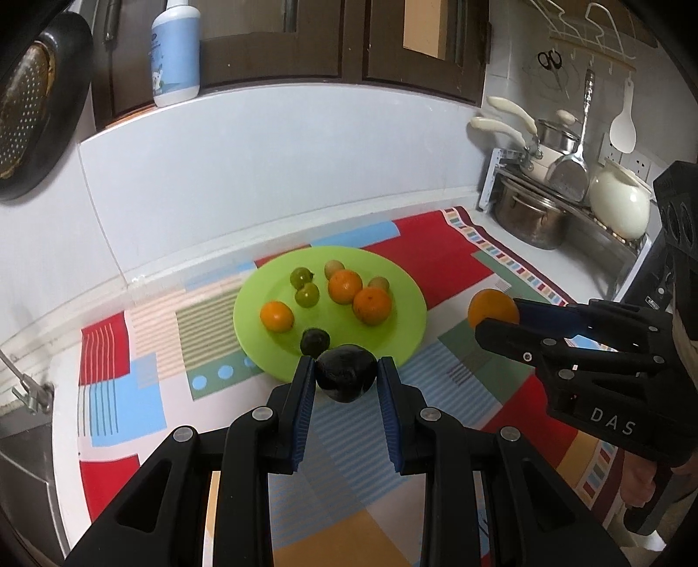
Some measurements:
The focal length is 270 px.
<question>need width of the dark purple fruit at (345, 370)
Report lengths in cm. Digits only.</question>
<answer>2.6</answer>
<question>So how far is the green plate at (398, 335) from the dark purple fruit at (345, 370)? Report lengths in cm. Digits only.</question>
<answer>18.2</answer>
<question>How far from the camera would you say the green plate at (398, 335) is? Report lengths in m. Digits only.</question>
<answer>0.278</answer>
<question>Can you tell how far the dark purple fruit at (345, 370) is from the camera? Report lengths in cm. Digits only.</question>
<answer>10.5</answer>
